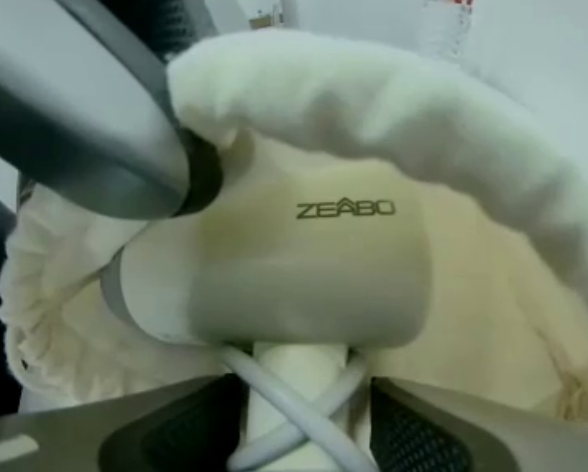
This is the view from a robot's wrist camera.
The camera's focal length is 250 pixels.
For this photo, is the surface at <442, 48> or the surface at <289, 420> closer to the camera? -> The surface at <289, 420>.
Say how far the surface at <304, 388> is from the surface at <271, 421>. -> Approx. 16 mm.
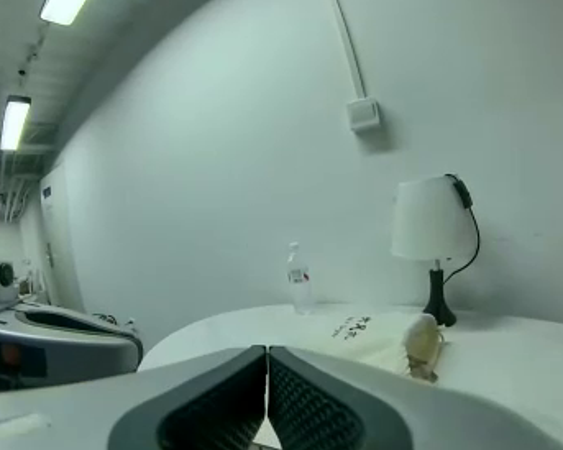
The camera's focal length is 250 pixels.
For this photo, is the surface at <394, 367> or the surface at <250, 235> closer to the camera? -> The surface at <394, 367>.
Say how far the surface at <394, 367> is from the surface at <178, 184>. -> Approx. 1156 mm.
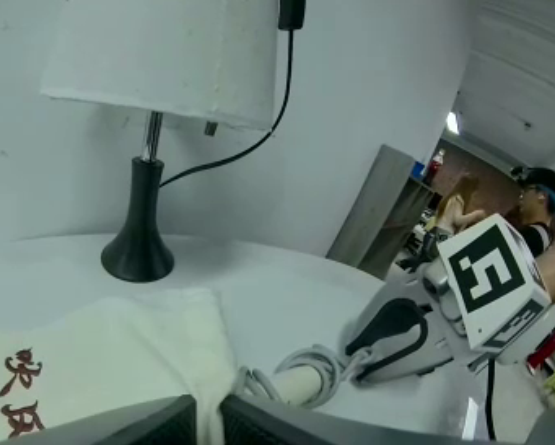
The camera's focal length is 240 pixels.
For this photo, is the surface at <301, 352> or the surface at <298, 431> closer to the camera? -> The surface at <298, 431>.
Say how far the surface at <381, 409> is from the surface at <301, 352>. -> Approx. 134 mm.
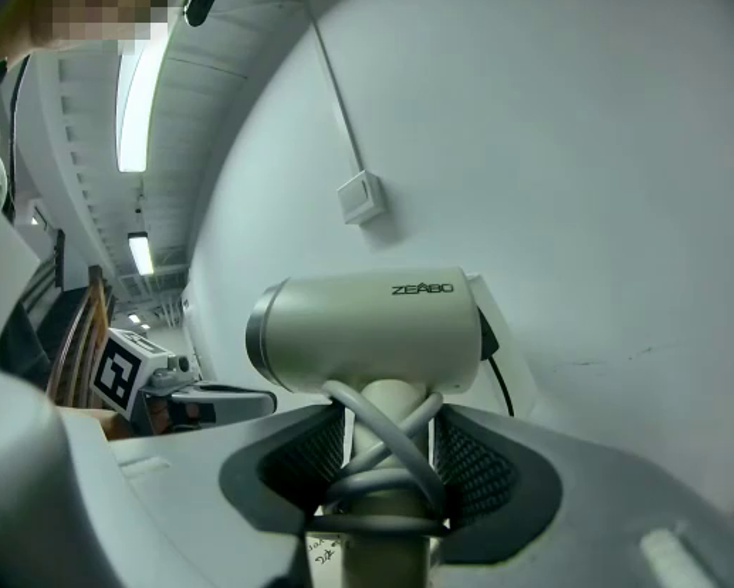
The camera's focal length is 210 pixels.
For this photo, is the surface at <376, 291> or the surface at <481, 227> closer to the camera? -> The surface at <376, 291>.
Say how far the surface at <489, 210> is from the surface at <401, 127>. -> Approx. 255 mm.
